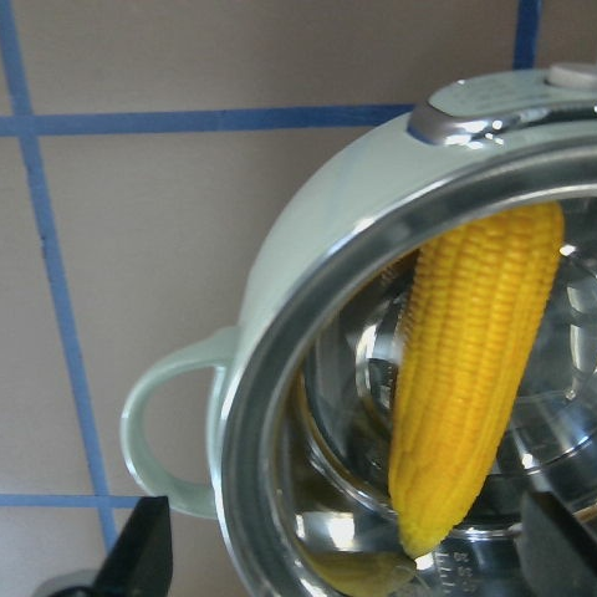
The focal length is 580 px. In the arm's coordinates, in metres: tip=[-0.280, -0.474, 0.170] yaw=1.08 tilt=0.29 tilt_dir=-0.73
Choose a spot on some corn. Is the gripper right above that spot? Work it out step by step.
Corn: pixel (485, 274)
Going straight down, the gripper lands at: (340, 337)
Error right in the picture ≈ 0.050 m
Error up in the picture ≈ 0.044 m
Picture right, in the arm's axes = (cos(yaw), sin(yaw)) = (cos(1.08), sin(1.08)) = (0.471, 0.882)
Picture up, in the arm's axes = (-sin(yaw), cos(yaw)) = (-0.882, 0.471)
Move = error right × picture right + error up × picture up = 0.050 × (0.471, 0.882) + 0.044 × (-0.882, 0.471) = (-0.015, 0.065) m
New position = tip + move = (-0.280, -0.474) + (-0.015, 0.065) = (-0.295, -0.409) m
Length of the move = √((-0.015)² + 0.065²) = 0.067 m
Lined up (within 0.02 m)? 0.067 ≥ 0.02, so no
